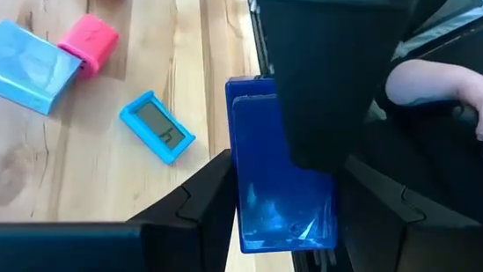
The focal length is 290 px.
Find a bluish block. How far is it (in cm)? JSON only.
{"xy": [23, 68], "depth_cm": 19.5}
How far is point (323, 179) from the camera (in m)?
0.092
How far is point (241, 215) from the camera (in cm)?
9.4
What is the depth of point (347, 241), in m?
0.088
